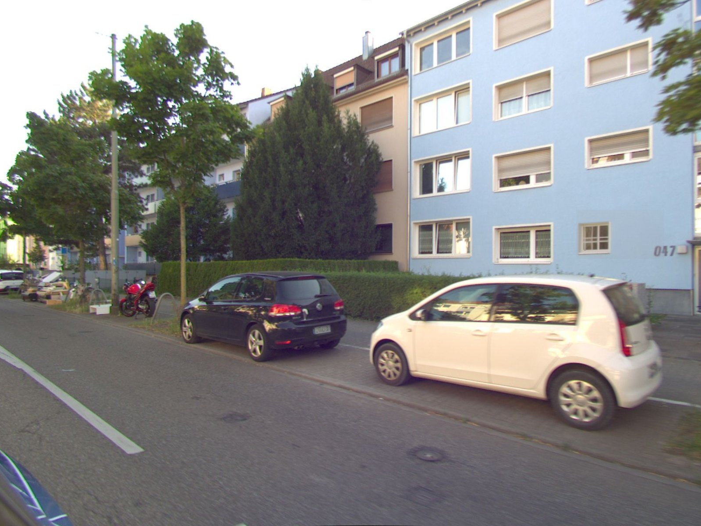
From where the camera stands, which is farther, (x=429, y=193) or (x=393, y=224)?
(x=393, y=224)

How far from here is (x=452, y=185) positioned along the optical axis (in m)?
18.7

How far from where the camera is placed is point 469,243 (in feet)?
60.0

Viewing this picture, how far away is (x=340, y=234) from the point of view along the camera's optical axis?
1815cm

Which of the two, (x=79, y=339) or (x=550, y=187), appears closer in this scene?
(x=79, y=339)

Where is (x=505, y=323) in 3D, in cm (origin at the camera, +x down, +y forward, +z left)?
(64, 470, -169)

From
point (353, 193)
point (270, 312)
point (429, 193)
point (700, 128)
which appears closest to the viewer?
point (700, 128)

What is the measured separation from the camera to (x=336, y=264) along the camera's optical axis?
1746cm

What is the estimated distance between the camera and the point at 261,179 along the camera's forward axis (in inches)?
714

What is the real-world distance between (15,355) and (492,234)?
14.9 meters

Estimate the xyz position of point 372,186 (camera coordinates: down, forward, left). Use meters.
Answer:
(-3.50, 20.44, -1.04)

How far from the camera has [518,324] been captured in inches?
181

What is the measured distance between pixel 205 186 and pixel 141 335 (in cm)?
400

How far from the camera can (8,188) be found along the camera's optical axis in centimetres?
2608

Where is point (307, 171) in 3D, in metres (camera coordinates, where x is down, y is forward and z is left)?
(-3.87, 19.08, 1.85)

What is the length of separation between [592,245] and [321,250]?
1011 centimetres

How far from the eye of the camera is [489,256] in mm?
17135

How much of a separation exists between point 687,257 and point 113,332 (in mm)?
16048

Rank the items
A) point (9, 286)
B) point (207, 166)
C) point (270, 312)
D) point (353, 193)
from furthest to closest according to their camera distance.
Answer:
point (9, 286) > point (353, 193) > point (207, 166) > point (270, 312)

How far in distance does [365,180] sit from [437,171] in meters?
3.21

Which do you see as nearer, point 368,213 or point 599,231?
point 599,231

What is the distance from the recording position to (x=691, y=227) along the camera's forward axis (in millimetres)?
12574

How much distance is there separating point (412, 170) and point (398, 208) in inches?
73.4
